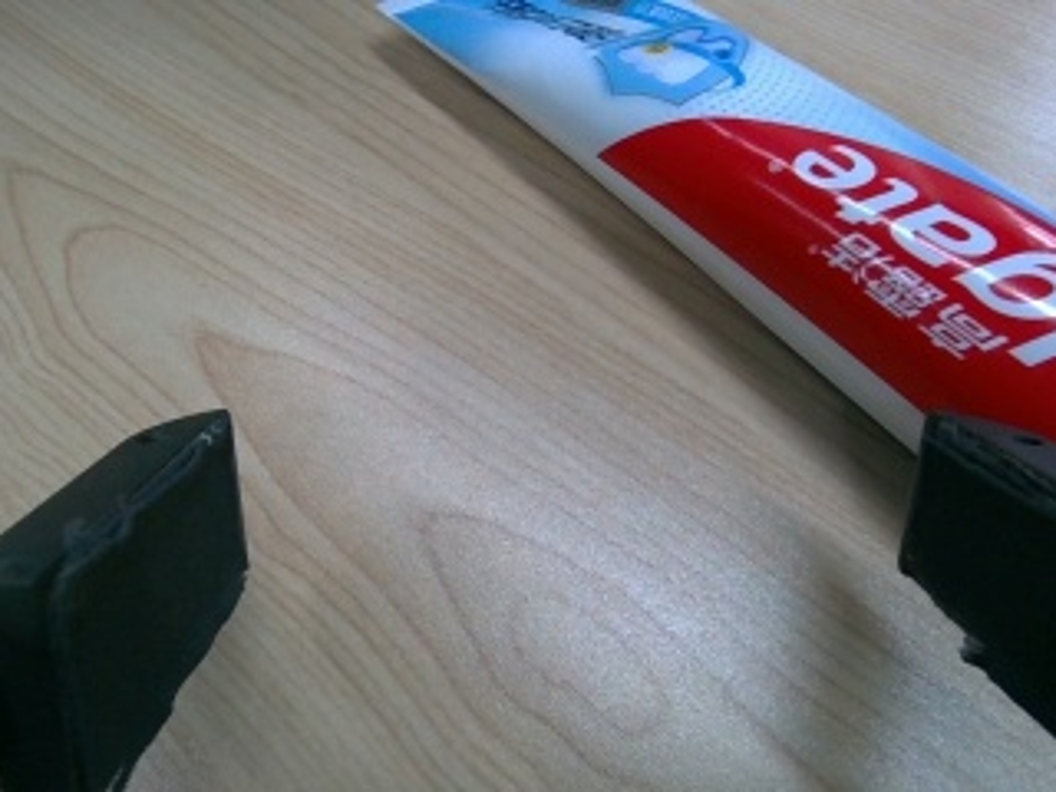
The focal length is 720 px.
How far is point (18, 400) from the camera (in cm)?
12.9
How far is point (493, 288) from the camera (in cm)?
13.9
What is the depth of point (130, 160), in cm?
16.0
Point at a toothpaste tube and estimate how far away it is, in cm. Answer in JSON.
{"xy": [942, 298], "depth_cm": 9.7}
